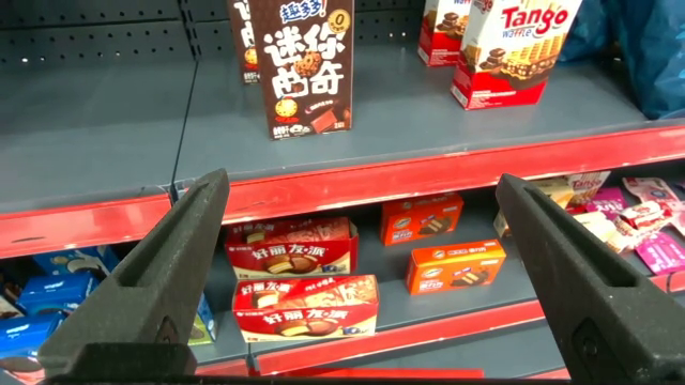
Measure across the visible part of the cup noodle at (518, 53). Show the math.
True size ≈ 11.3 cm
Edges: (464, 39), (555, 63)
Apparent size = √((555 − 464)² + (63 − 39)²) = 94 px
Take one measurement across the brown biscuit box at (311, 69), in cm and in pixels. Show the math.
True size ≈ 9.1 cm
Edges: (259, 69), (351, 69)
Apparent size = 351 − 259 = 92 px
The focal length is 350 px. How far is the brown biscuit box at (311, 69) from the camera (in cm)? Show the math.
Distance from the camera = focal length × true size ÷ apparent size = 350 × 9.1 ÷ 92 = 34.6 cm
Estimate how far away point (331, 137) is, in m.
0.382
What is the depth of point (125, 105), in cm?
42.8
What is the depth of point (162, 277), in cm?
7.8
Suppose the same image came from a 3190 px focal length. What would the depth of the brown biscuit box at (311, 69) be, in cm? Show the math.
Distance from the camera = focal length × true size ÷ apparent size = 3190 × 9.1 ÷ 92 = 315.5 cm
